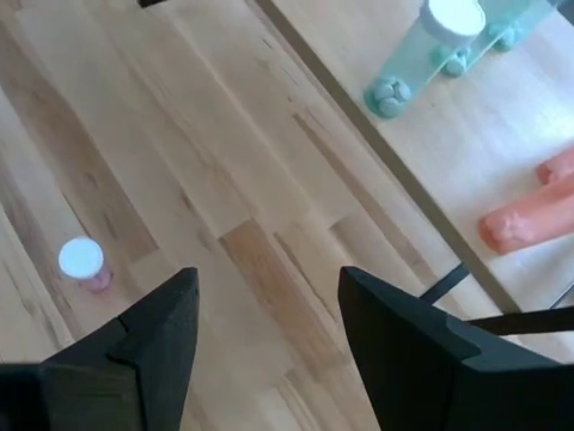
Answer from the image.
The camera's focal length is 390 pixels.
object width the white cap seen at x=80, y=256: 27 mm
